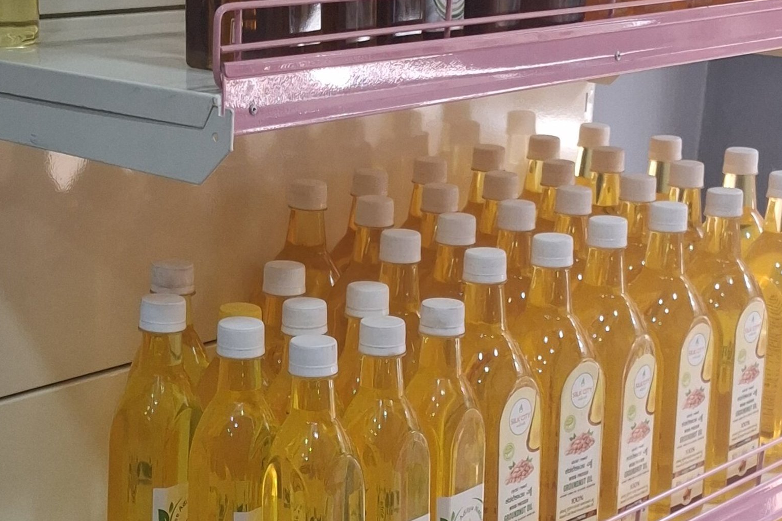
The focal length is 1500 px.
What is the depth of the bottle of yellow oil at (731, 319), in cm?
163.5
